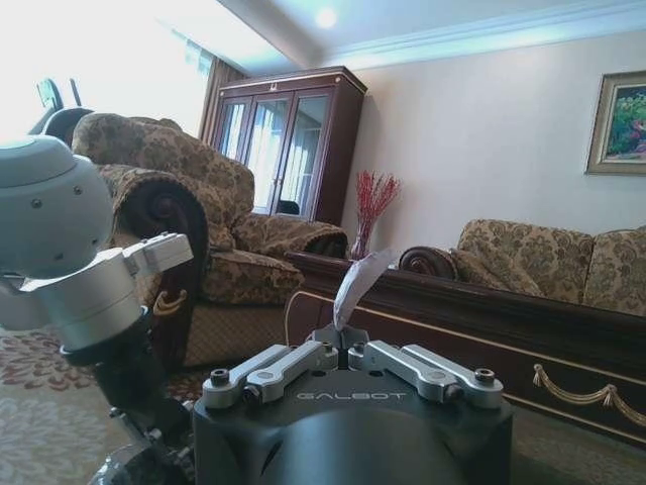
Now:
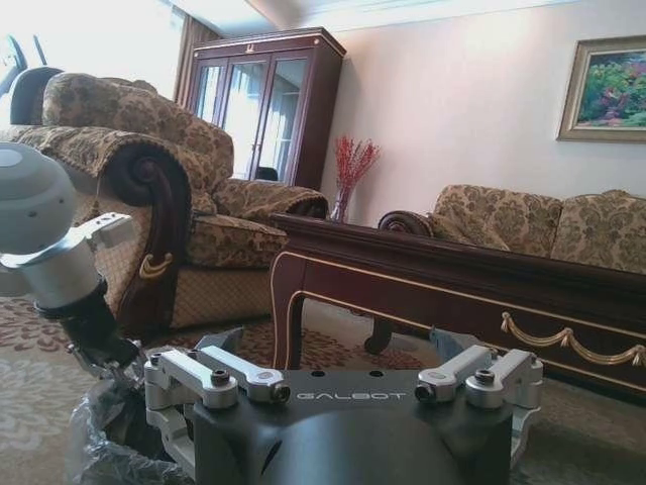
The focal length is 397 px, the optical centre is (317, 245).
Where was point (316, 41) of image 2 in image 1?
[337, 79]
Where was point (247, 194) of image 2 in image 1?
[266, 229]
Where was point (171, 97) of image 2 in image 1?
[196, 134]
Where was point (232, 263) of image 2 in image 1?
[248, 300]
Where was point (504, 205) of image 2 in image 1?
[531, 241]
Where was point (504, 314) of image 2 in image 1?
[536, 366]
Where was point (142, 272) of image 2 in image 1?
[156, 309]
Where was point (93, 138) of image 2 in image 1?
[113, 176]
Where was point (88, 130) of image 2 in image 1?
[109, 168]
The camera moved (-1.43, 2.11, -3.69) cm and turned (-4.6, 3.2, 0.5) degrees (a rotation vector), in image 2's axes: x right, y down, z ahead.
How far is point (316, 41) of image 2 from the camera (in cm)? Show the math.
Same point in image 1: (337, 79)
Lens distortion: small
With the camera's turn undone = (337, 79) rotated by (4.6, -3.2, -0.5) degrees = (313, 40)
Parallax in x = 313 − 316 = -3 px, too small to triangulate
Estimated depth ≈ 316.6 cm
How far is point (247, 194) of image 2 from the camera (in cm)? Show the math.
Same point in image 1: (266, 229)
Lens distortion: small
With the camera's turn undone = (266, 229) rotated by (4.6, -3.2, -0.5) degrees = (243, 197)
Parallax in x = 243 − 247 = -4 px, too small to triangulate
Estimated depth ≈ 205.5 cm
